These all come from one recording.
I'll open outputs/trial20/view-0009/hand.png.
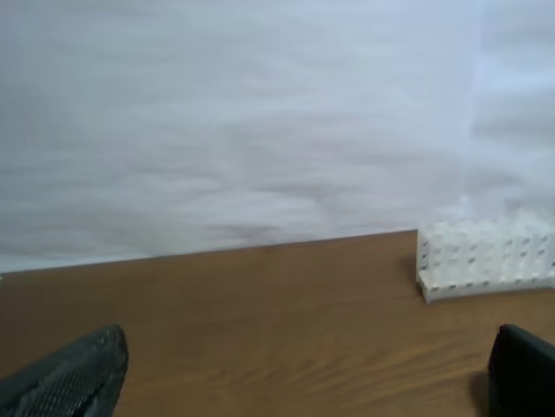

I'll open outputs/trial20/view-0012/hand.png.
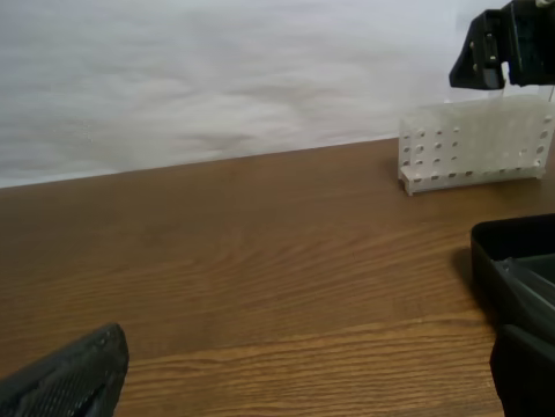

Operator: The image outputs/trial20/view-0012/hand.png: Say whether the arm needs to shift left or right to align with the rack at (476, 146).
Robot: Right, that's it.
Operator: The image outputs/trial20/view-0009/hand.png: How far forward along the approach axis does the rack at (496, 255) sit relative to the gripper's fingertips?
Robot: 32.9 cm.
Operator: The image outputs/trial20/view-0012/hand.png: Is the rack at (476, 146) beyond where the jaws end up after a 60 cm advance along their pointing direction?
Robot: No
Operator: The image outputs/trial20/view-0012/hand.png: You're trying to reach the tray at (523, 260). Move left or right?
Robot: Right for the tray at (523, 260).
